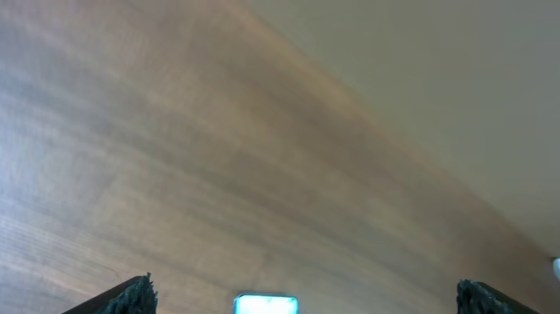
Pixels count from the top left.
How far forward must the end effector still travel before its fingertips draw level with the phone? 162 millimetres
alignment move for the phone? 46 millimetres left and 187 millimetres down
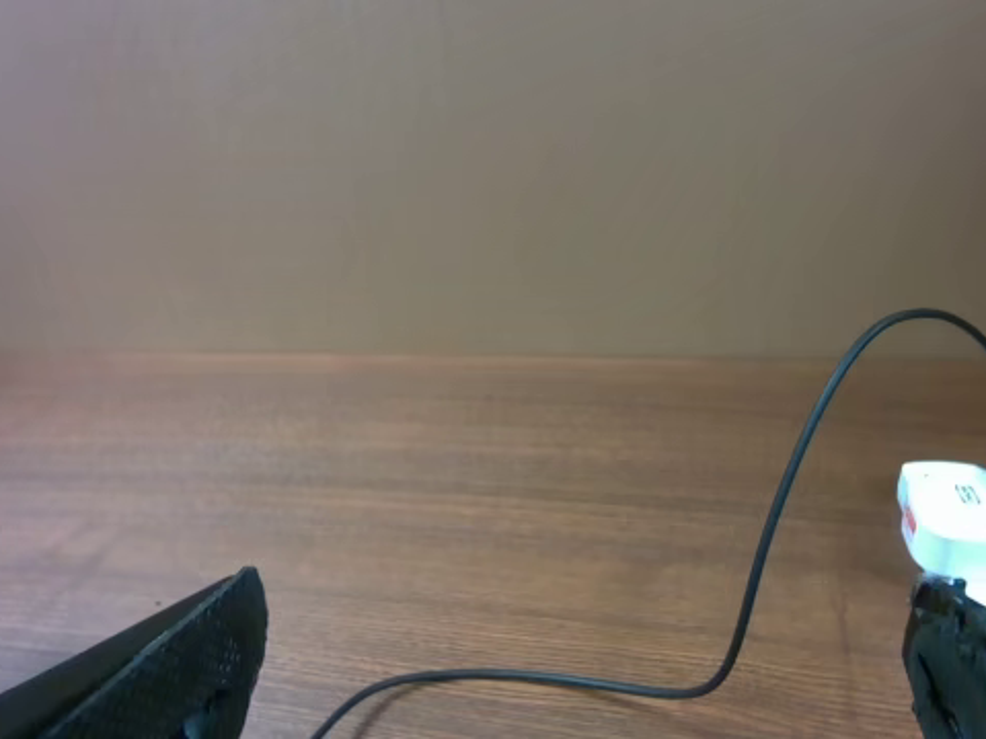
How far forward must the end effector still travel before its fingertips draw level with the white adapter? 175 millimetres
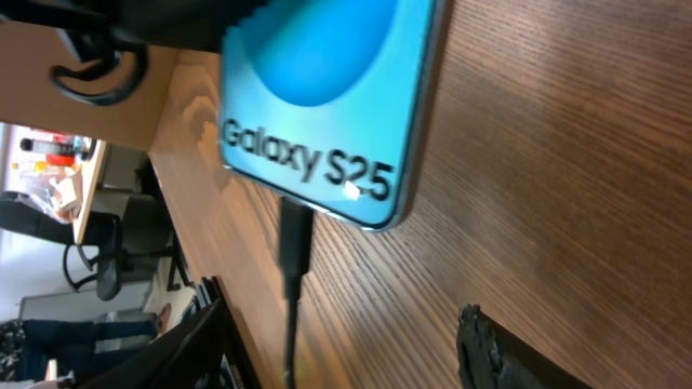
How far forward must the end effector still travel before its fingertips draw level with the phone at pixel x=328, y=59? 15 millimetres
